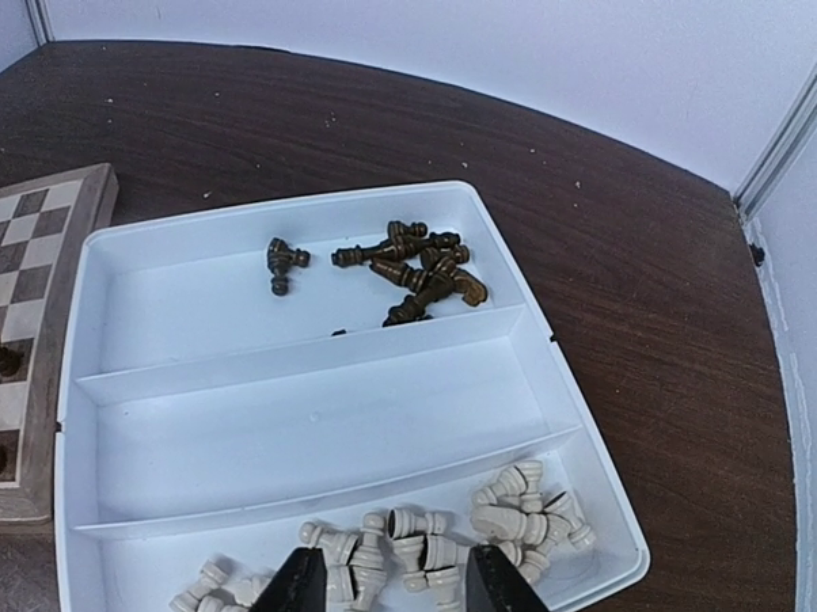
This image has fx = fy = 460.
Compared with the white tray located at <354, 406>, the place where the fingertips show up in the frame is lower.
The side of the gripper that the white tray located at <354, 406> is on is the left.
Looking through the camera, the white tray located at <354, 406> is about 250 mm away.
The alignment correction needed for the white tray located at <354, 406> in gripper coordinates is 21 mm to the left and 56 mm down.
